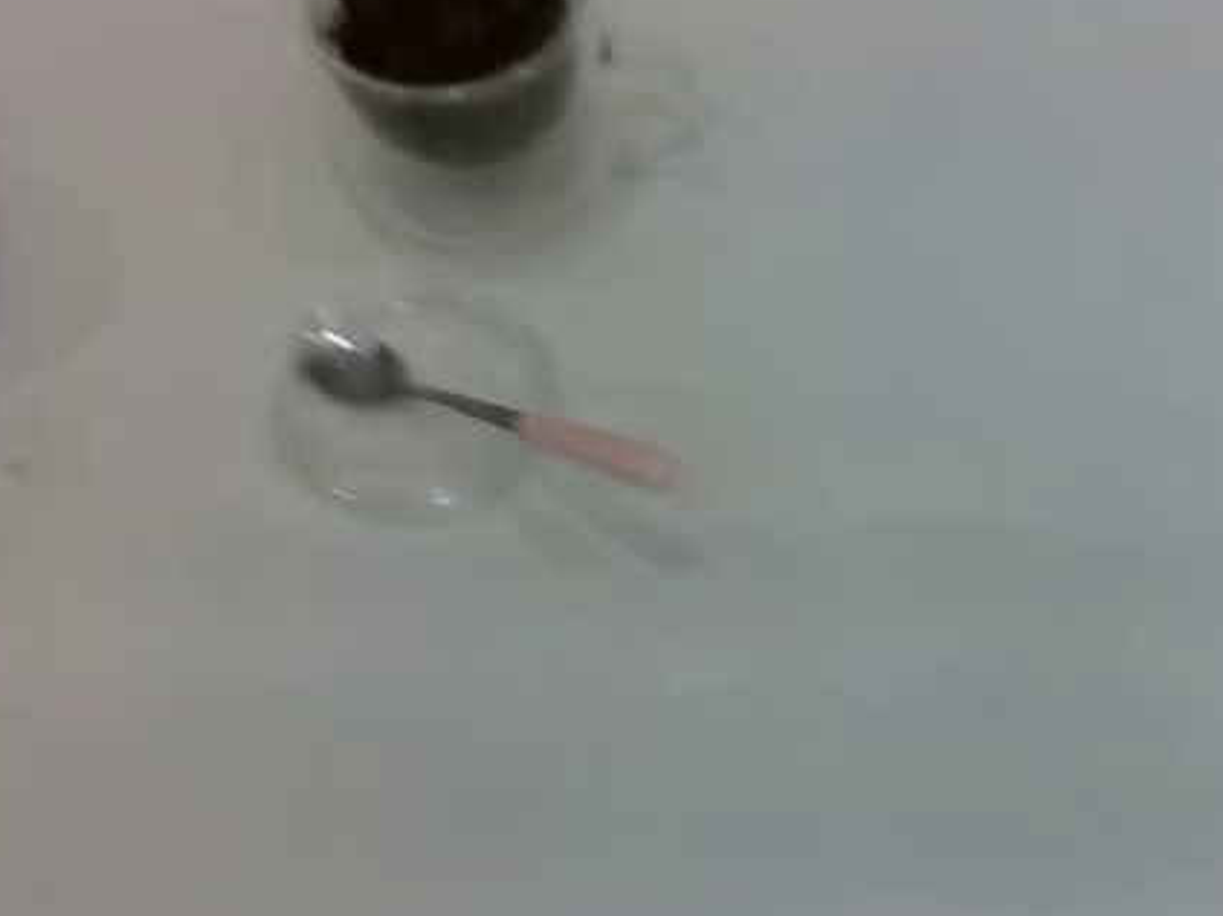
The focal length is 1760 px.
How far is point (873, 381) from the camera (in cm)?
56.9
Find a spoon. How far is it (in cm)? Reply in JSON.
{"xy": [357, 372], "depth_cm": 56.6}
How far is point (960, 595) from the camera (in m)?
0.53
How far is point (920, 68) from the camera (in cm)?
63.3
